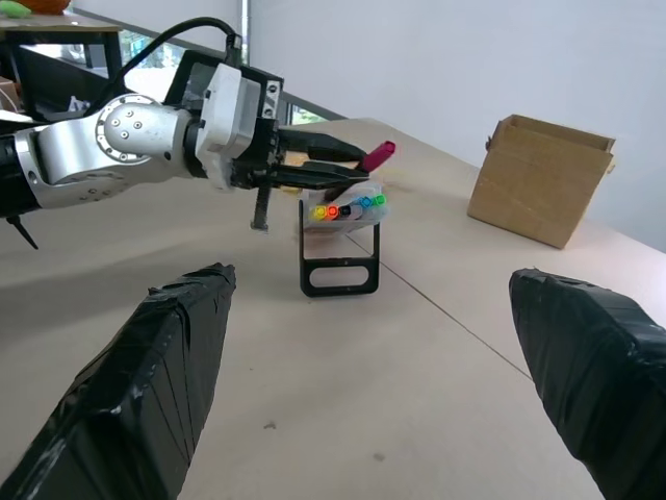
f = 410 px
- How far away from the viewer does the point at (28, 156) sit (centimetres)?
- 28.2 centimeters
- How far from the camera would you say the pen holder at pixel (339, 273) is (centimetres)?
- 41.1 centimeters
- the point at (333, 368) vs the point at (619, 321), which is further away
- the point at (333, 368)
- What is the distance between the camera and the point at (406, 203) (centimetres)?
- 57.5 centimeters
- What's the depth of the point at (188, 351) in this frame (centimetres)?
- 7.3 centimeters
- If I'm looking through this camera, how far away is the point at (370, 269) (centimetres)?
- 39.0 centimeters
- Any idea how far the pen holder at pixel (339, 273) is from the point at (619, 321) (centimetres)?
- 34.6 centimeters
